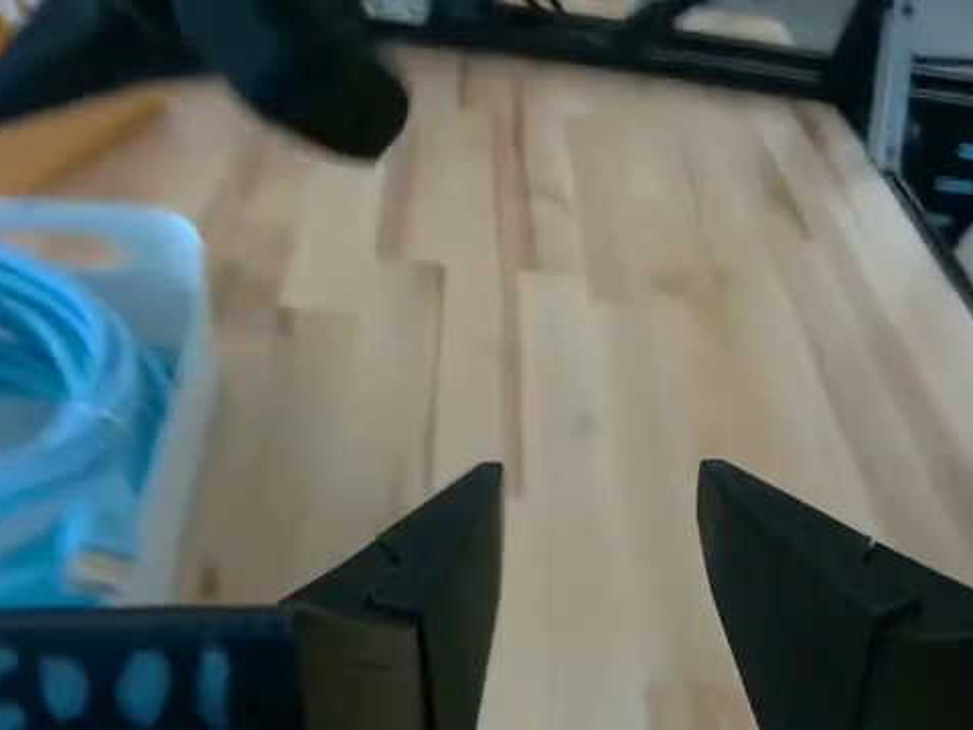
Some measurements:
Exercise: find the lateral displacement from the fingertips to the light blue coil. Use cm. Use a full sentence. Answer: In the left-right direction, the light blue coil is displaced from the claw by 20.5 cm left.
What forward distance along the approach axis separates the fingertips from the light blue coil (cm)? Use a full sentence. Answer: The fingertips would draw level with the light blue coil after a forward move of 14.1 cm.
